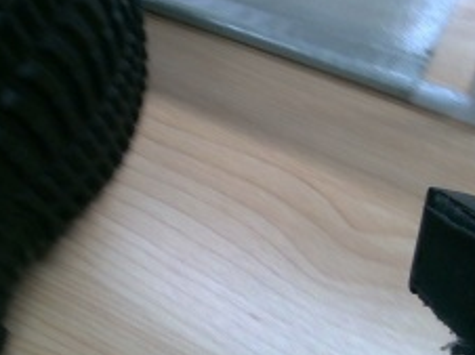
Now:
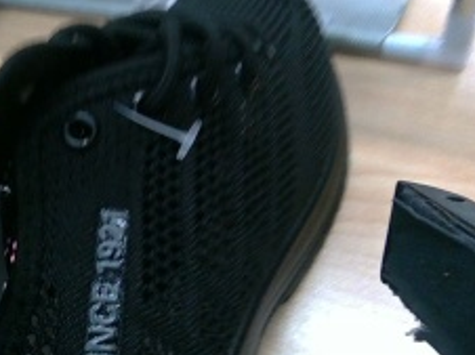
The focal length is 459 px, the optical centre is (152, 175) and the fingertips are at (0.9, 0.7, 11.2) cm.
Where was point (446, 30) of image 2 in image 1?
[474, 88]
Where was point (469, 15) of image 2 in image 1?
out of view
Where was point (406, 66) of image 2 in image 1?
[431, 116]
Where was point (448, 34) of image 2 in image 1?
out of view
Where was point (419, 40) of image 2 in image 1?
[446, 93]
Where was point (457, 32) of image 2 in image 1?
out of view
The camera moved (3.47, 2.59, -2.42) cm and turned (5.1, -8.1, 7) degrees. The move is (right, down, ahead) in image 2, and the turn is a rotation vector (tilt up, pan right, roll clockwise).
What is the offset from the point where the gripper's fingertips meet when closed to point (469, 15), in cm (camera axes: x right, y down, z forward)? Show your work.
In image 1: out of view, so can't triangulate
Depth by eye ≈ 19.6 cm
Right of the camera ≈ 13.7 cm
Down from the camera ≈ -6.9 cm
Offset = (right, down, depth) - fingertips = (13.7, -6.9, 19.6) - (0.9, 0.7, 11.2) = (12.8, -7.6, 8.4) cm
Between the fingers? no
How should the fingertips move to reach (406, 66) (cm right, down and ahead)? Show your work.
In image 1: (431, 116)
Lens distortion: small
With the camera's turn undone = (431, 116) rotated by (-5.1, 8.1, -7) degrees = (517, 112)
Disparity in x = 517 - 406 = 111 px
Pixels from centre = 517 - 152 = 365 px
Depth = (focal length * move right - pixels from centre * move ahead) / disparity = (459 * 3.47 - 365 * (-2.42)) / 111 = (1592.73 - (-883.3)) / 111 = 2476.03 / 111 = 22.3 cm
Right of the camera ≈ 12.5 cm
Down from the camera ≈ -5.4 cm
Offset = (right, down, depth) - fingertips = (12.5, -5.4, 22.3) - (0.9, 0.7, 11.2) = (11.6, -6.1, 11.1) cm
Between the fingers? no
